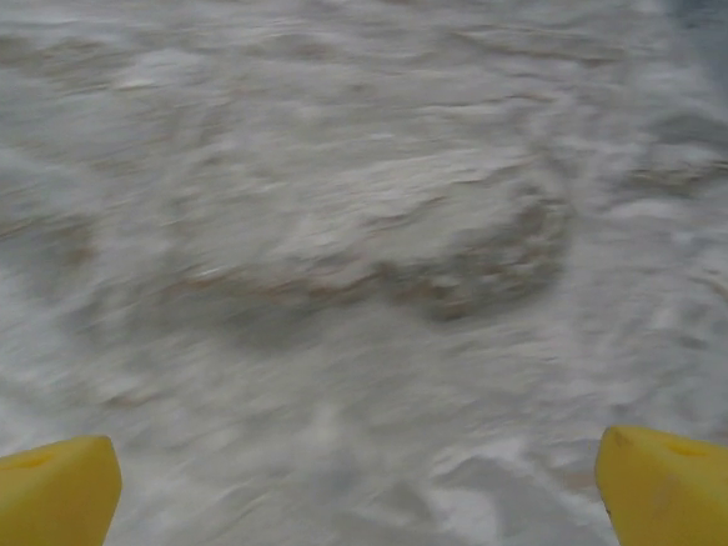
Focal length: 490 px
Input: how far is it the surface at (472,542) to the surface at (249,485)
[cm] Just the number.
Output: 9.5
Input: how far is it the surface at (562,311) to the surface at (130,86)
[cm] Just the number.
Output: 27.4
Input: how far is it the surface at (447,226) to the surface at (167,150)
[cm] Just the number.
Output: 16.0
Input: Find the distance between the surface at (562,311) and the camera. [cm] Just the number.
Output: 24.8
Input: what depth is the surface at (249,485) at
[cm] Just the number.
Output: 20.1
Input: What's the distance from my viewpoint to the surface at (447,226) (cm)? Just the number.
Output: 26.3
